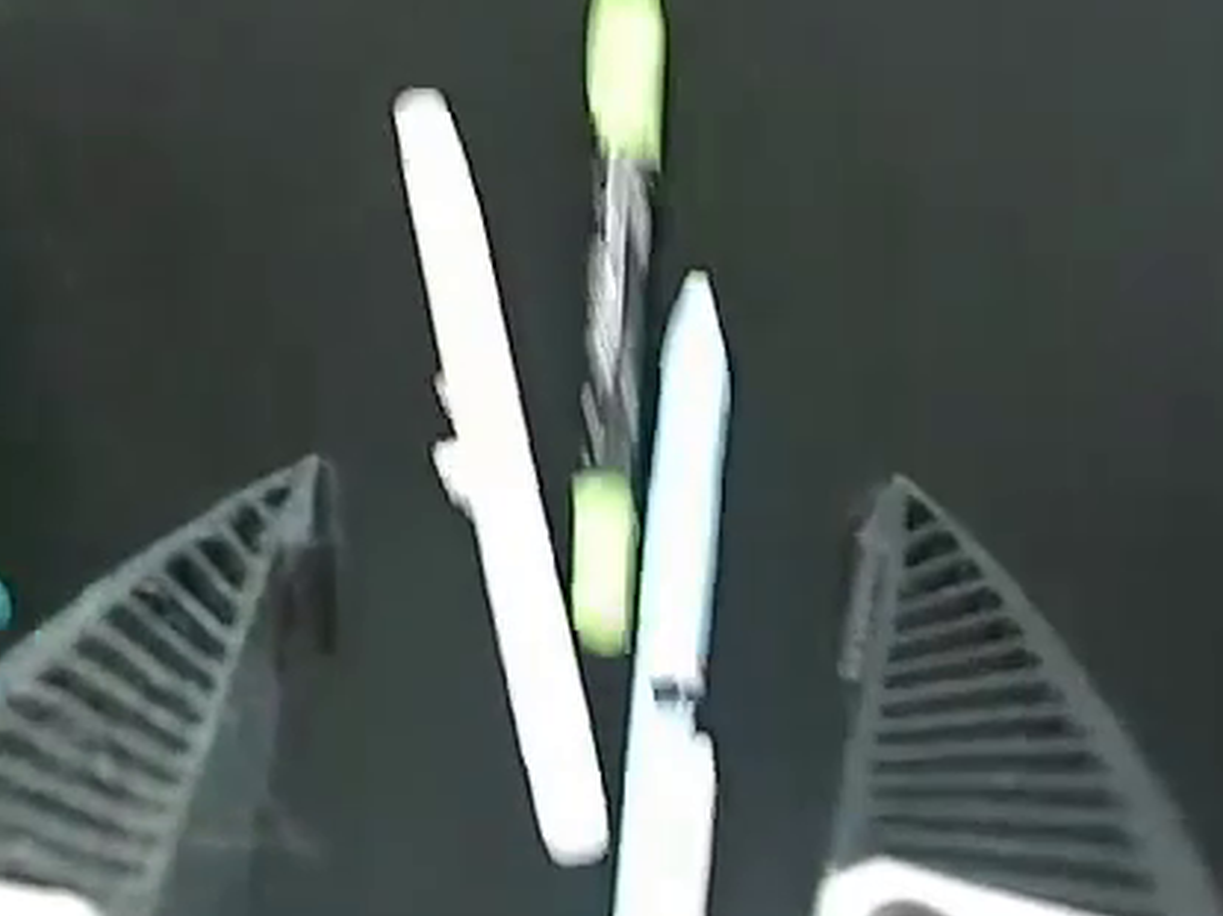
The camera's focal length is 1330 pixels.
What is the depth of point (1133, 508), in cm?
24.9
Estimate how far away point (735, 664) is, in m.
0.237
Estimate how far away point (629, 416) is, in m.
0.247
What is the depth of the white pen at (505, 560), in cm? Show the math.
Physical span: about 14.7 cm
Edges: (406, 93), (571, 865)
Span in the image = sqrt((571 - 406)^2 + (865 - 93)^2) = 789 px
Distance = focal length * physical span / span in the image = 1330 * 14.7 / 789 = 24.8 cm
